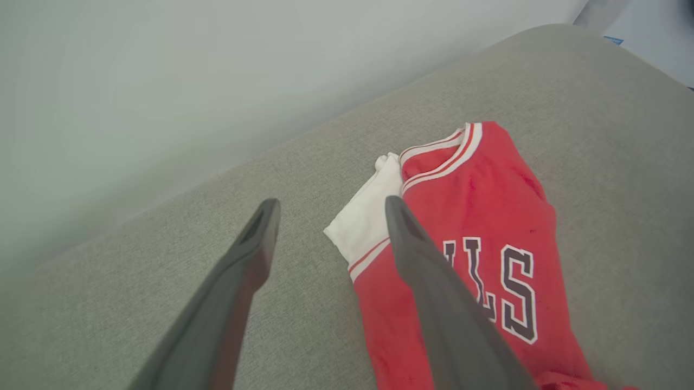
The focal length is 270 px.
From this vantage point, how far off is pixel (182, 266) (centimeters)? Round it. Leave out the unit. 25
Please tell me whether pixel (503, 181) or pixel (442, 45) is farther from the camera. pixel (442, 45)
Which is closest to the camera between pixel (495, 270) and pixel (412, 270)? pixel (412, 270)
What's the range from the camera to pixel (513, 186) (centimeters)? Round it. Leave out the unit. 22
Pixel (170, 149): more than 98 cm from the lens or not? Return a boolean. false
